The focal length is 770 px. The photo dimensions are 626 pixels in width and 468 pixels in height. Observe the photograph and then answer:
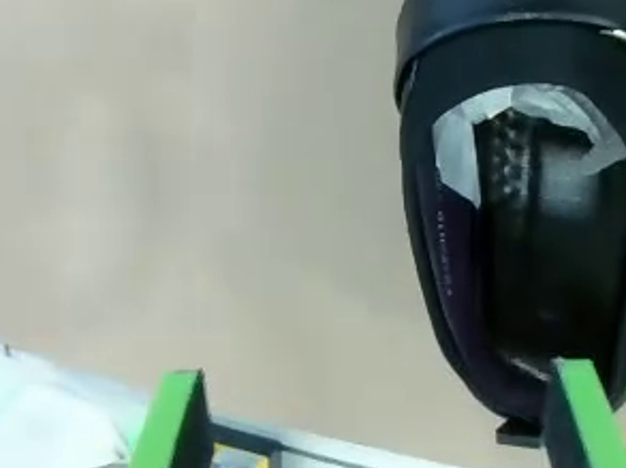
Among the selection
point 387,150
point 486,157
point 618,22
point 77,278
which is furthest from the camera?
point 77,278

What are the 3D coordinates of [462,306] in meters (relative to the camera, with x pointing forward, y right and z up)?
(0.212, 0.041, -0.020)

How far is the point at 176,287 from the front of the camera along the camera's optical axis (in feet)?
1.18

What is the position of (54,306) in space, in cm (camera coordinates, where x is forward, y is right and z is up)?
(40.0, -13.9, -4.0)

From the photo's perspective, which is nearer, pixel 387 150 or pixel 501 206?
pixel 501 206

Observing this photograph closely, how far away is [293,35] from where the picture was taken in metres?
0.30

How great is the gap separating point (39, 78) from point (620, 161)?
0.28 meters

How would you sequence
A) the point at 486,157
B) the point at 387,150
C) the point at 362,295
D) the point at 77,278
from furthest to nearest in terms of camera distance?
1. the point at 77,278
2. the point at 362,295
3. the point at 387,150
4. the point at 486,157

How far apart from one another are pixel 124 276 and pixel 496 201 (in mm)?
220

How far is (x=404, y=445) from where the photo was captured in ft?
1.11

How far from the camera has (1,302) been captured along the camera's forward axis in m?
0.42

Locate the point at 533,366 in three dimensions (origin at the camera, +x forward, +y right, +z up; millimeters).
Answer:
(213, 62, -38)

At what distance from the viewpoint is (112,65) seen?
33.5 cm

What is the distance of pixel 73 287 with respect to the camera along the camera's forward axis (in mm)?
390

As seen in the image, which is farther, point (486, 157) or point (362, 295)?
point (362, 295)

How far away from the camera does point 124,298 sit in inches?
14.82

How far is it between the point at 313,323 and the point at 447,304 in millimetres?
130

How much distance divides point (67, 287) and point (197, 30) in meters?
0.16

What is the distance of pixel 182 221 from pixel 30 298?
12.0cm

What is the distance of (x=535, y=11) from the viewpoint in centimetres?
17.4

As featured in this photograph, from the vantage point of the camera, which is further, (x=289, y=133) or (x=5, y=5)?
(x=5, y=5)

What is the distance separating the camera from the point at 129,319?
380 millimetres
